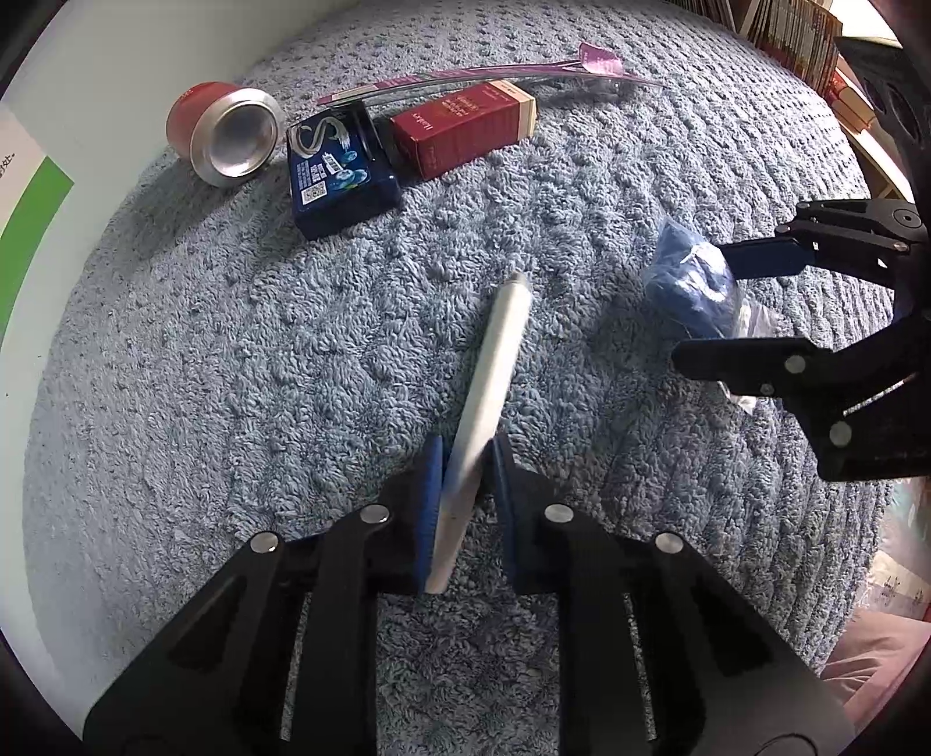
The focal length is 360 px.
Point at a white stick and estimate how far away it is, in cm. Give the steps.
Location: (483, 407)
Edge pixels: (457, 428), (491, 437)
Span in the image = sqrt((491 - 457)**2 + (437 - 428)**2) = 35 px
Physical span ~ 1.2 cm
Distance from the camera = focal length * physical span / span in the image = 360 * 1.2 / 35 = 12.3 cm
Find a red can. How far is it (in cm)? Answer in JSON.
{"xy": [224, 127], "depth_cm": 13.4}
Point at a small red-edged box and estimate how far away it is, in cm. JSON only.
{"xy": [460, 127], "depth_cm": 14.0}
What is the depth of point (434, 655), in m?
0.104
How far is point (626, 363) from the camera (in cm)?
13.1
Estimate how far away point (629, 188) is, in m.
0.156
